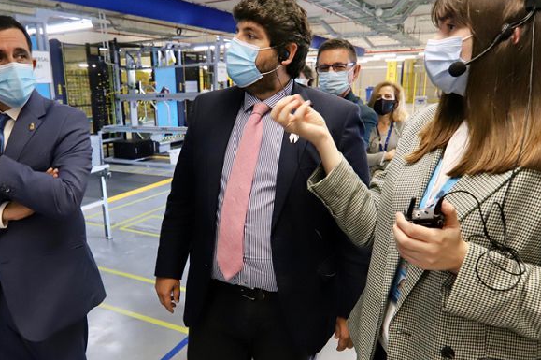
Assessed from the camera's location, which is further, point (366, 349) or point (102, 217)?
point (102, 217)

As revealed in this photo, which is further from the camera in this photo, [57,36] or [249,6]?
[57,36]

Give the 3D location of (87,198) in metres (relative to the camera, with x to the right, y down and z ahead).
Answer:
(-3.39, 0.34, 7.36)

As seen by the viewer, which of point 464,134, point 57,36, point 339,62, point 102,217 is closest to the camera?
point 464,134

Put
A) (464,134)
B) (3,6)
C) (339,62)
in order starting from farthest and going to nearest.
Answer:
(3,6) → (339,62) → (464,134)

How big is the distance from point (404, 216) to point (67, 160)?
1338mm

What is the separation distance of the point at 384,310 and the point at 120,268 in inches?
157

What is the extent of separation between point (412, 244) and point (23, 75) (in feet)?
5.21

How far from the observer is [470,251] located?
0.92 m

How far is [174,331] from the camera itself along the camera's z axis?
335cm

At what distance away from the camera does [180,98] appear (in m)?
6.02

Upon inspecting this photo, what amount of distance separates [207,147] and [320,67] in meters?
1.98

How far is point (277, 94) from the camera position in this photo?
170 cm

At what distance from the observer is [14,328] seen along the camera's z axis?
164cm

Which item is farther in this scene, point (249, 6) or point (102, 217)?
point (102, 217)

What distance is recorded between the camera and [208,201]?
1610 mm

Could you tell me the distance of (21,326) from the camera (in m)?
1.54

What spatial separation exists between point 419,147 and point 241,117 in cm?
69

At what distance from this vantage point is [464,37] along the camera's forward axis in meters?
1.08

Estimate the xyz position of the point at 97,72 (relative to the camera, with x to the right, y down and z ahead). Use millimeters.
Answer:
(-5358, -3297, 12534)

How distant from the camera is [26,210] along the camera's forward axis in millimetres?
1519

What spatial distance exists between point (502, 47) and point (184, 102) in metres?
13.0

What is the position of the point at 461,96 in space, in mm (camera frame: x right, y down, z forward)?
(505, -222, 1232)
